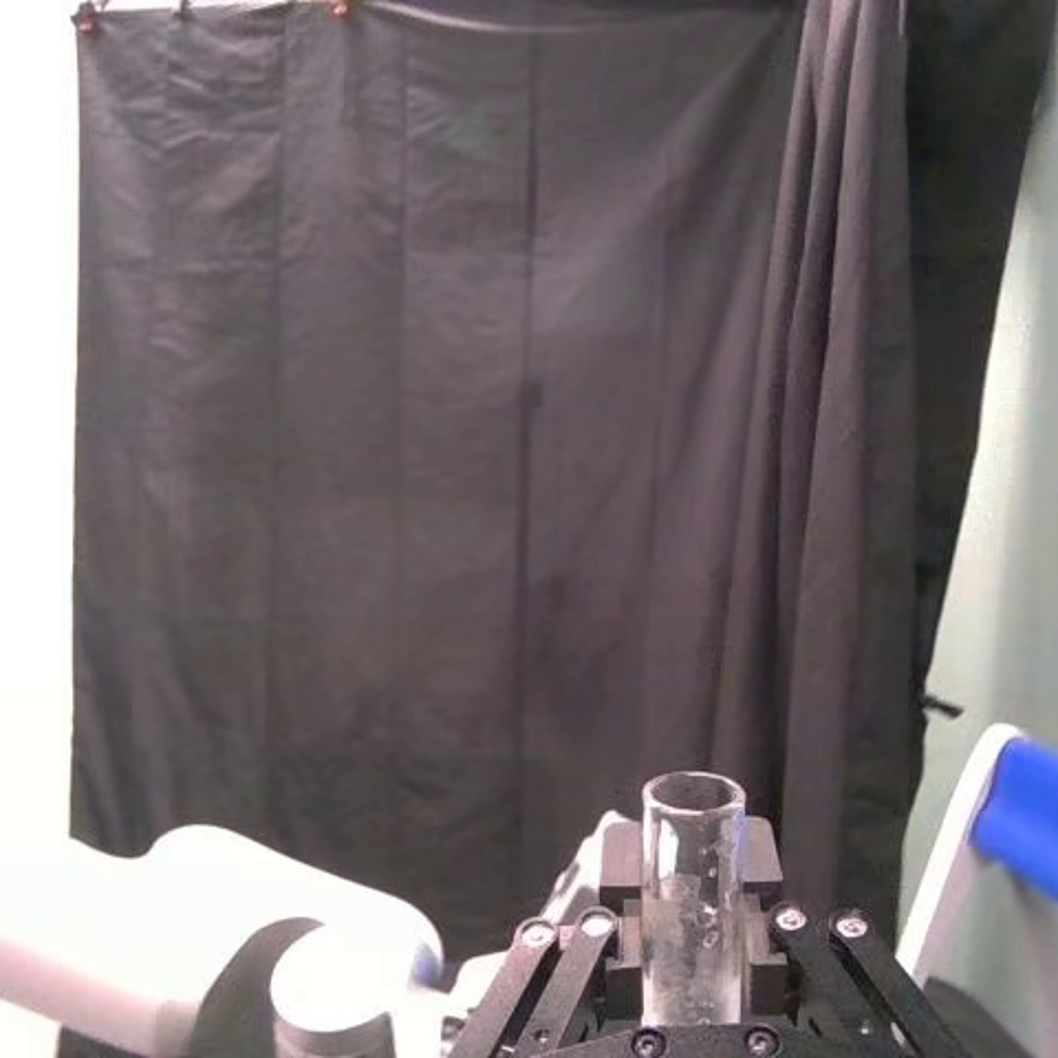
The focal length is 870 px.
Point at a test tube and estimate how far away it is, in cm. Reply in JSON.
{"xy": [702, 882], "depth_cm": 14.7}
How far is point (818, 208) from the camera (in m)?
1.018
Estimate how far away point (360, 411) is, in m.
1.284
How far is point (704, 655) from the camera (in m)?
1.148
